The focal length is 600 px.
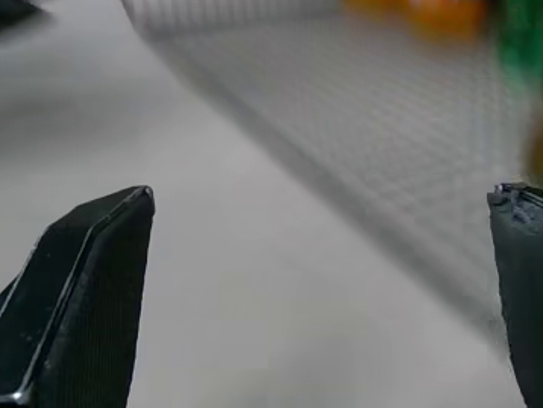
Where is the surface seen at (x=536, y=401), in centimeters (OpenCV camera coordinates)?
(3.6, 2.7, 8.5)

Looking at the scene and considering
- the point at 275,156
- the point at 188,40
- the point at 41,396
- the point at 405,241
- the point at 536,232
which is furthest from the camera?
the point at 188,40

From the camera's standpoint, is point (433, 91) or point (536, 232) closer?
point (536, 232)

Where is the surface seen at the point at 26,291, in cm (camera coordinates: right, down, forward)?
(-2.8, 1.0, 6.8)

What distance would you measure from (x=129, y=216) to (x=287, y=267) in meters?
0.133

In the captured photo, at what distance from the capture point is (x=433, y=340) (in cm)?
18.5

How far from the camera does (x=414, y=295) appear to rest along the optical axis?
8.01 inches

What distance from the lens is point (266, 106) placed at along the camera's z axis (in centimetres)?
33.1

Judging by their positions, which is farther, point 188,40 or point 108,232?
point 188,40

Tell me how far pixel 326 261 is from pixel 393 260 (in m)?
0.024

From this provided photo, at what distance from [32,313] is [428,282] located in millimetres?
165

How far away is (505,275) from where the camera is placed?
9.6cm

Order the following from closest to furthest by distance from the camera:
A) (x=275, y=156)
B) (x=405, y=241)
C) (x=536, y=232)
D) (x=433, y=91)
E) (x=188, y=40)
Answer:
1. (x=536, y=232)
2. (x=405, y=241)
3. (x=275, y=156)
4. (x=433, y=91)
5. (x=188, y=40)

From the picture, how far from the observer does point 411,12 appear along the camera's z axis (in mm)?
425

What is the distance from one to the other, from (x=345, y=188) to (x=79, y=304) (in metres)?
0.200

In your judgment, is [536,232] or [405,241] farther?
[405,241]

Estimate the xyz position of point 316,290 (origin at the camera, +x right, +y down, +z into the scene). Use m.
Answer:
(0.015, 0.029, 0.206)

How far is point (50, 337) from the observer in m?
0.063

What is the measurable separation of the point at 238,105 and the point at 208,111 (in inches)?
0.70

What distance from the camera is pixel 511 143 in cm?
29.2

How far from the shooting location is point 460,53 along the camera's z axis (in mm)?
395

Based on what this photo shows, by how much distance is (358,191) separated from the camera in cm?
25.8

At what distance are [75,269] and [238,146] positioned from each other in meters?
0.226
